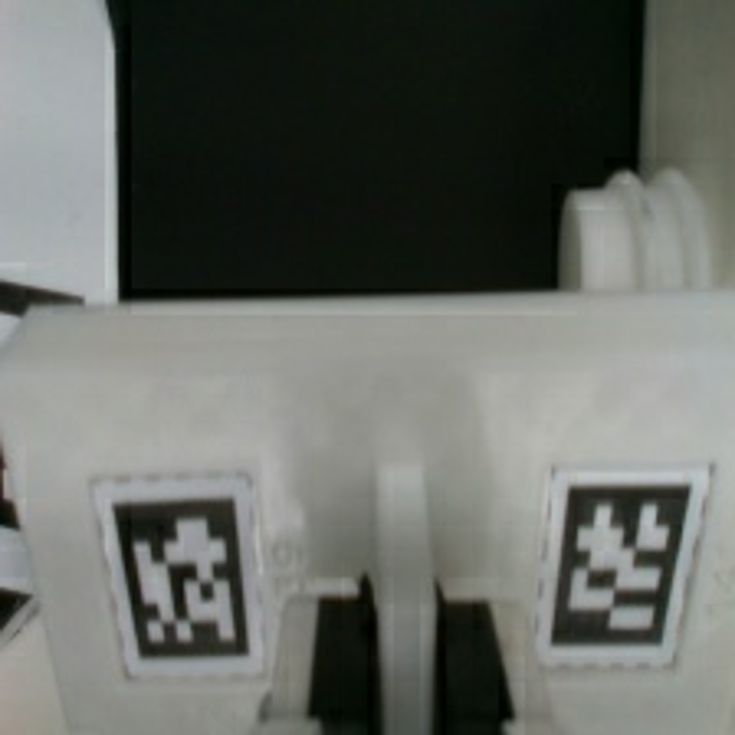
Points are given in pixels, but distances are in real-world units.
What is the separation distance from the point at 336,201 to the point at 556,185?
6.2 centimetres

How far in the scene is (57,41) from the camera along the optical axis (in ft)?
0.488

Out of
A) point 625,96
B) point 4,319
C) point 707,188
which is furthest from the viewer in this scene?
point 4,319

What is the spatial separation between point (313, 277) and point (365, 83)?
35 mm

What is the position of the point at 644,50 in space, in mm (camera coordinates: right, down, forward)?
(72, -47, 139)

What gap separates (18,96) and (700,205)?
185mm

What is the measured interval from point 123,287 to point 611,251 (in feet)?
0.447

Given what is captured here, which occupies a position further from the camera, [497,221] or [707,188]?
[497,221]

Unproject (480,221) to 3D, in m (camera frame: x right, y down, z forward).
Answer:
(0.031, -0.023, 0.148)

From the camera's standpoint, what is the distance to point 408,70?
14.4 centimetres

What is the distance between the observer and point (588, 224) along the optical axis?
11.7 centimetres

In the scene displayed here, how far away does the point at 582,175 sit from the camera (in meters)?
0.145

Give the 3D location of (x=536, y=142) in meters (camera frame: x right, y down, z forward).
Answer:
(0.045, -0.034, 0.144)

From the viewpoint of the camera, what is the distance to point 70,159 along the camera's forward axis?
6.04 inches

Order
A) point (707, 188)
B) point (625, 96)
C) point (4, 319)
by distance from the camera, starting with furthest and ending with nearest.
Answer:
point (4, 319)
point (625, 96)
point (707, 188)

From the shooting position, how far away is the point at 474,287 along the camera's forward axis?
151mm

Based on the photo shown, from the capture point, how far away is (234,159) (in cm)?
15.1

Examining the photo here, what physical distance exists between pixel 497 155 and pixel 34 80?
0.440 ft

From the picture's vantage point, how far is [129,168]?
0.153 meters

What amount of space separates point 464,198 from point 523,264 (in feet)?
0.066

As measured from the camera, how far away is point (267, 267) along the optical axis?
0.154 m

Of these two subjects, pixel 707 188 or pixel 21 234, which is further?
pixel 21 234

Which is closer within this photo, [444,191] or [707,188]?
[707,188]
